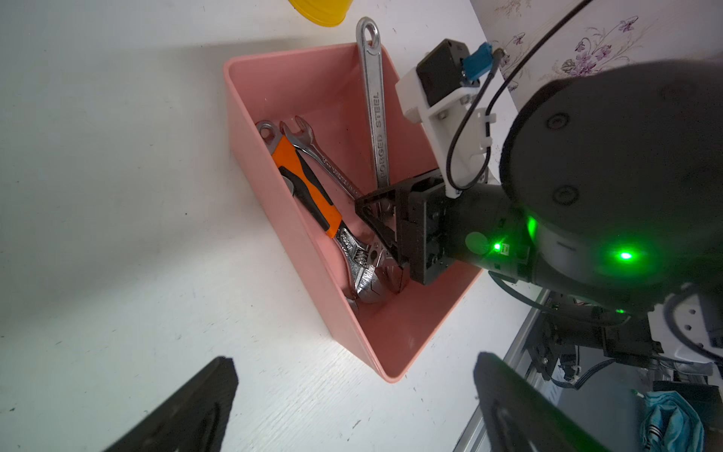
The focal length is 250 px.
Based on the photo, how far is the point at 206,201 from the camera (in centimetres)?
21.2

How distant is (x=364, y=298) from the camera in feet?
0.85

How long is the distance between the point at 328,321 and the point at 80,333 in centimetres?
16.7

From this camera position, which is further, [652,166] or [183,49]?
[183,49]

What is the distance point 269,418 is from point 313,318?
0.259 ft

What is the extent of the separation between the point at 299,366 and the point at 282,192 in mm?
151

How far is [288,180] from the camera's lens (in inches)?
9.30

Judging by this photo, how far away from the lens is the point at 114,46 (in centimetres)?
19.8

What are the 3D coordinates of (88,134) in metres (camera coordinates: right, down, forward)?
(-0.192, -0.060, 0.181)

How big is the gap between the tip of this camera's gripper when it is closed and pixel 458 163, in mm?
137

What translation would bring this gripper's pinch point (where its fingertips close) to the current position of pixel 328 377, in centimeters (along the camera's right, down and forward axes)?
(-2.8, 8.6, 14.3)

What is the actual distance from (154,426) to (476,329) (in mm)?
380

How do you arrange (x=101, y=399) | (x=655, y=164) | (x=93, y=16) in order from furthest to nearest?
(x=93, y=16) > (x=101, y=399) > (x=655, y=164)

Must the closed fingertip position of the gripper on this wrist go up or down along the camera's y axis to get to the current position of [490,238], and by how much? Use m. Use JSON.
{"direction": "up", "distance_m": 0.041}

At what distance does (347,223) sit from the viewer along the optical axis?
27.8cm

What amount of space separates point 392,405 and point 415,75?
0.29m

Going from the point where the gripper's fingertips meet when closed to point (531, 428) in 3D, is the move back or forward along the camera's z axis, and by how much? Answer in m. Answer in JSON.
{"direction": "back", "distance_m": 0.029}

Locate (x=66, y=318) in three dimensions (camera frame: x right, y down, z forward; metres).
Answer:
(-0.184, 0.056, 0.159)

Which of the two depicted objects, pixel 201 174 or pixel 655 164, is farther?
pixel 201 174

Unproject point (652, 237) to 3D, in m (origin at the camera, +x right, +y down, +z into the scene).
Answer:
(0.093, 0.004, 0.080)

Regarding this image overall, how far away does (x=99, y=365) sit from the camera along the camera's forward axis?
0.534 ft

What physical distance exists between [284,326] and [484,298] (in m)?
0.30

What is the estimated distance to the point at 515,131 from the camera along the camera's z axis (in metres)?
0.12

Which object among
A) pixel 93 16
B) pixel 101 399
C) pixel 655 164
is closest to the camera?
pixel 655 164

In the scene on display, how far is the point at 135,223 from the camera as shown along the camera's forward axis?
0.18 m

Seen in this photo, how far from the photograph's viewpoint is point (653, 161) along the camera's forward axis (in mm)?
83
